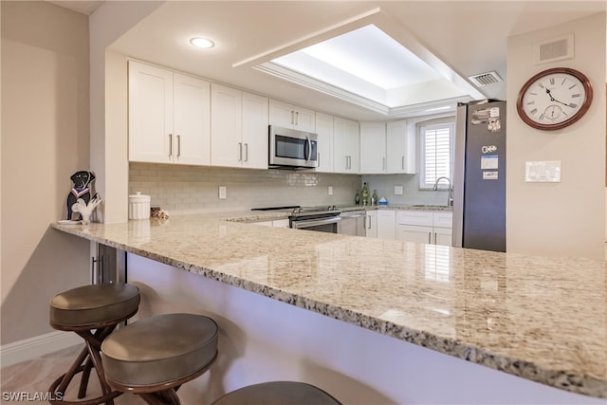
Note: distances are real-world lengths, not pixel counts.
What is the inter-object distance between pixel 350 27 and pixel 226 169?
198cm

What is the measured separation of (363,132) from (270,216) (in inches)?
93.9

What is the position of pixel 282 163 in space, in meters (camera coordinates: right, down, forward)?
(-0.23, -0.42, 3.54)

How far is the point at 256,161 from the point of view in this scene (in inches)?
133

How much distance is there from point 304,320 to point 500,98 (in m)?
3.55

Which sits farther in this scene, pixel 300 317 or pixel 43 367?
pixel 43 367

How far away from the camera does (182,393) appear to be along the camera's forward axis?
1.66 m

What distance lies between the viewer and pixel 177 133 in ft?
9.04

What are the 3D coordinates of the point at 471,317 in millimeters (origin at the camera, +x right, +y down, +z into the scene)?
(311, 212, 605)

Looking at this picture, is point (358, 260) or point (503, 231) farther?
point (503, 231)

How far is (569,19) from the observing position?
1912 millimetres

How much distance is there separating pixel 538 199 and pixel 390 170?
9.02ft

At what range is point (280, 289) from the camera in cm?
78

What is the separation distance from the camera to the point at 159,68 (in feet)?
8.63

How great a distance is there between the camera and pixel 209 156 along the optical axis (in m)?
2.97

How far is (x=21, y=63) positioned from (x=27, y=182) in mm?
817

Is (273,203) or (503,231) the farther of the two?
(273,203)

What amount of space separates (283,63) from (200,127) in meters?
1.01

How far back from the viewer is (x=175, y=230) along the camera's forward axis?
75.5 inches

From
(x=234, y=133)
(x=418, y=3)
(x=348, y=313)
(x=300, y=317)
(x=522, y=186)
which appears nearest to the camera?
(x=348, y=313)

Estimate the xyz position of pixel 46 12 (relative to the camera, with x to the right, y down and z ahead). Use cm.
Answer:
(-185, -136, 236)

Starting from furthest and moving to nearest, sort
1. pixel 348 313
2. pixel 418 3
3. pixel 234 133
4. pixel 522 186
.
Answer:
pixel 234 133
pixel 522 186
pixel 418 3
pixel 348 313

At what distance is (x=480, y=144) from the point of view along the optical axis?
91.5 inches
